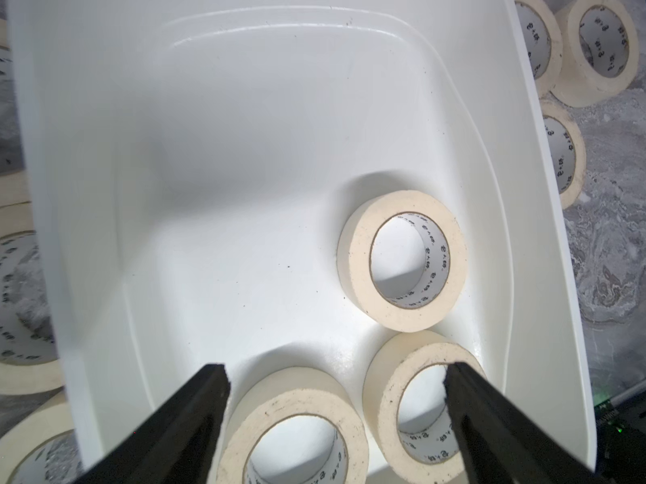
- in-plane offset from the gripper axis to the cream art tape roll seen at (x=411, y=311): Right 6 cm and down 8 cm.
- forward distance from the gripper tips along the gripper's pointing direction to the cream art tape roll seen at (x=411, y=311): 12 cm.
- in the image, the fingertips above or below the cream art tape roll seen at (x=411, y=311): Below.
